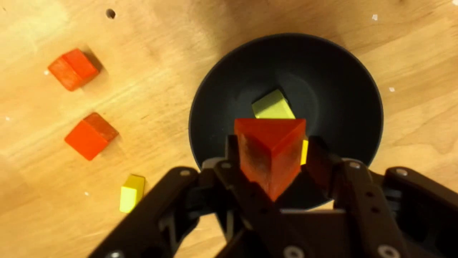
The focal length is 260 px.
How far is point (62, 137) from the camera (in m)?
0.322
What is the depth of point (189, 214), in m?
0.115
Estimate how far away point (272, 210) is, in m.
0.087
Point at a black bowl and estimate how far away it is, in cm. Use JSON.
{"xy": [344, 89], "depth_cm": 25.1}
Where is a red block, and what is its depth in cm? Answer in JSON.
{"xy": [271, 131], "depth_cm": 15.5}
